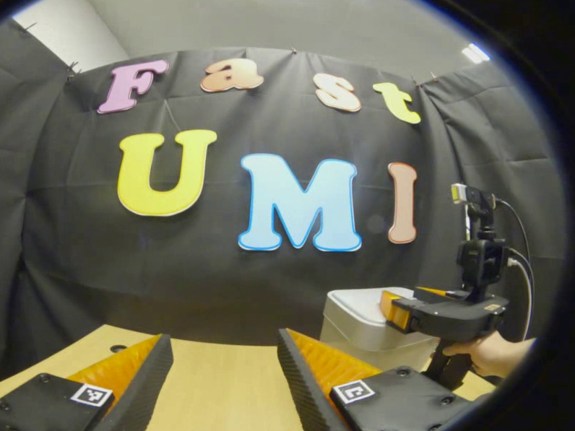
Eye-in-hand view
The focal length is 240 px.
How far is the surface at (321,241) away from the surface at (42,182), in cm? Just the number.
112
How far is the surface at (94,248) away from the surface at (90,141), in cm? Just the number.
49
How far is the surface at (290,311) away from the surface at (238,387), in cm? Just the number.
32
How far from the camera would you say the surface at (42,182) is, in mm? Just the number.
529
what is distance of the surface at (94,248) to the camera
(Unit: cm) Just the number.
57
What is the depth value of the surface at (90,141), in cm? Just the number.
62
